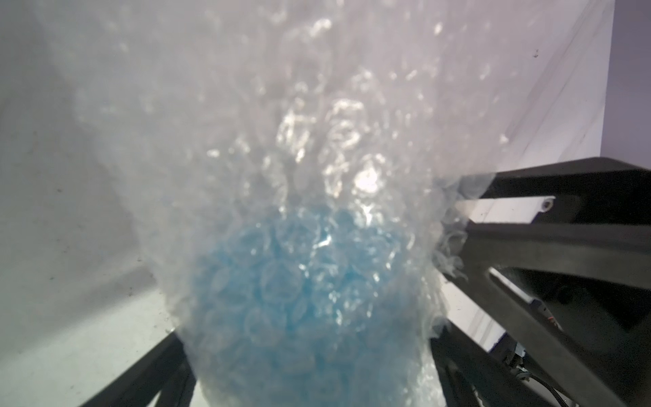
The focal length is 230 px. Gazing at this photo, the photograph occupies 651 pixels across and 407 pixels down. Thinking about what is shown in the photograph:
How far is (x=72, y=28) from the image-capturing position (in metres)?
0.080

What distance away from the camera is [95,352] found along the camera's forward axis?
4.07 inches

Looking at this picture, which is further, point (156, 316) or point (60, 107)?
point (156, 316)

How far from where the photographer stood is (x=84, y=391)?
0.342ft

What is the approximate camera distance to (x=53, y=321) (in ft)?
0.311

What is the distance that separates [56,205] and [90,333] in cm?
5.5

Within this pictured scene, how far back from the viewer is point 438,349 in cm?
9.0

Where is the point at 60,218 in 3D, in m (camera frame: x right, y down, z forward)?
(-0.102, 0.007, 0.089)

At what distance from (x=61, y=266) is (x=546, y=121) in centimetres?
40.2

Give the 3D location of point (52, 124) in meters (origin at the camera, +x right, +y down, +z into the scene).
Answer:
(-0.098, -0.026, 0.083)

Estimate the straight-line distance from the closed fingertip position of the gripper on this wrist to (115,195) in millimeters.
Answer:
101

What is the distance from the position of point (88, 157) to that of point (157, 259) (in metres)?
0.047

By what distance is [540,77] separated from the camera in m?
0.228

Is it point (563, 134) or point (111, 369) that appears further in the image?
point (563, 134)

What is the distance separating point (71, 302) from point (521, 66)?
349 mm

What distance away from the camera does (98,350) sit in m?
0.104

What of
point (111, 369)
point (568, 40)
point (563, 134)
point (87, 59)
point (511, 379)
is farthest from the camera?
point (563, 134)

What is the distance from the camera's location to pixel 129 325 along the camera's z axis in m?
0.107

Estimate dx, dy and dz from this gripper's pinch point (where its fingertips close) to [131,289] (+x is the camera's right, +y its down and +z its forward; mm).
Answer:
(-88, -12, 10)

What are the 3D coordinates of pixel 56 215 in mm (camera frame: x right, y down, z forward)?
(-103, 6, 88)

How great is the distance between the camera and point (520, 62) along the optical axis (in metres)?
0.208

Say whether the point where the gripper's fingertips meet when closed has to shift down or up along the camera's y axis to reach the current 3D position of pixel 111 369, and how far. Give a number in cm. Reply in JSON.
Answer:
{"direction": "down", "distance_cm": 2.4}

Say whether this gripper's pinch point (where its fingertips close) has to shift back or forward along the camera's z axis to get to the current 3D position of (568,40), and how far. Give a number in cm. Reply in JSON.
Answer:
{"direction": "forward", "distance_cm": 14.5}

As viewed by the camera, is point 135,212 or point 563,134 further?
point 563,134

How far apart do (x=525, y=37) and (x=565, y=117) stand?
0.134 metres

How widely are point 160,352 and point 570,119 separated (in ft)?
1.411

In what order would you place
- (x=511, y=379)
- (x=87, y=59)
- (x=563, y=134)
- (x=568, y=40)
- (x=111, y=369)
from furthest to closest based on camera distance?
1. (x=563, y=134)
2. (x=568, y=40)
3. (x=111, y=369)
4. (x=87, y=59)
5. (x=511, y=379)
